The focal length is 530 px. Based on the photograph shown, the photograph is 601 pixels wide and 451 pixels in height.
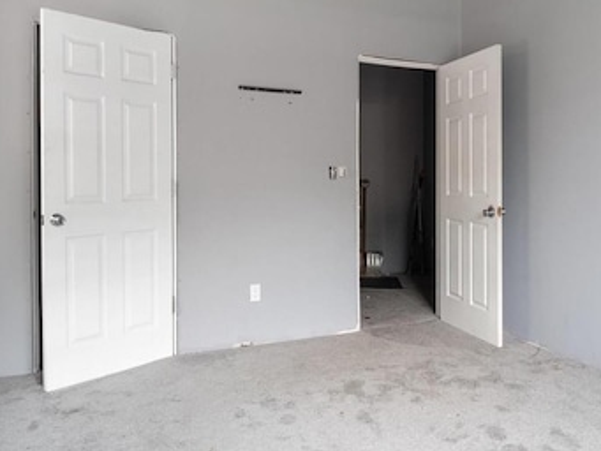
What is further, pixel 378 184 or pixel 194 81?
pixel 378 184

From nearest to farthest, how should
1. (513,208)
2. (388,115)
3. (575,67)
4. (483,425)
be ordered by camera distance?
(483,425), (575,67), (513,208), (388,115)

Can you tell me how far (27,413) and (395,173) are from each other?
4.27 m

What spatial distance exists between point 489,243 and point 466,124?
0.85 meters

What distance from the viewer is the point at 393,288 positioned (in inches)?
201

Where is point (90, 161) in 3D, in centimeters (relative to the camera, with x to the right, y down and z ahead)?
(-111, -36, 295)

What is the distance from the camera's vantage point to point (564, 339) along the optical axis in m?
3.14

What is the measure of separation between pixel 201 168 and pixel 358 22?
4.96 feet

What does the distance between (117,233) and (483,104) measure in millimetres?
2388

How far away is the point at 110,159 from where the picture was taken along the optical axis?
3.02m

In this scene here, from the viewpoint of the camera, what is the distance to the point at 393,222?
5.92 metres

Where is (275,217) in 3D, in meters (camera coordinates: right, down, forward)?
(-0.15, -0.06, 3.57)

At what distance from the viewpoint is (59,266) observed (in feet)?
9.43

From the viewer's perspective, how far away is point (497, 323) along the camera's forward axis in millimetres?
3318

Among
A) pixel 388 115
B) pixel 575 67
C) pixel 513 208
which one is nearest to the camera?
pixel 575 67

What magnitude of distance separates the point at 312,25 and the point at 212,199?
1362 mm

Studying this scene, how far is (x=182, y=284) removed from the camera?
3374 mm

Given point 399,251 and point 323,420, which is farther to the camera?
point 399,251

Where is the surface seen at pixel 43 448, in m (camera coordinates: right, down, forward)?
(-1.02, 0.88, 2.29)

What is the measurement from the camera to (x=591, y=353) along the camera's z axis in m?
2.97

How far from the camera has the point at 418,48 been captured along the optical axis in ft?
12.5

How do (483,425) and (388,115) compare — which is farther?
(388,115)

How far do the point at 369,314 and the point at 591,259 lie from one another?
69.8 inches
